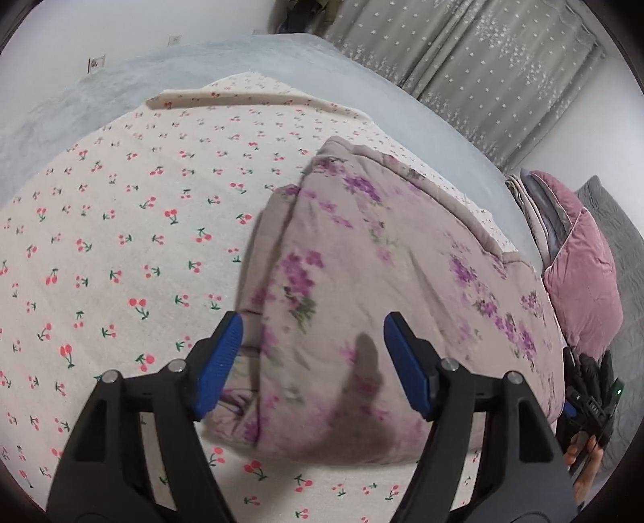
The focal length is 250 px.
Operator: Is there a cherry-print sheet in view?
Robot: Yes
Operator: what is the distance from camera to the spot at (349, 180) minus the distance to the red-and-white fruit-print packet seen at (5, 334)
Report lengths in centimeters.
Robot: No red-and-white fruit-print packet in view
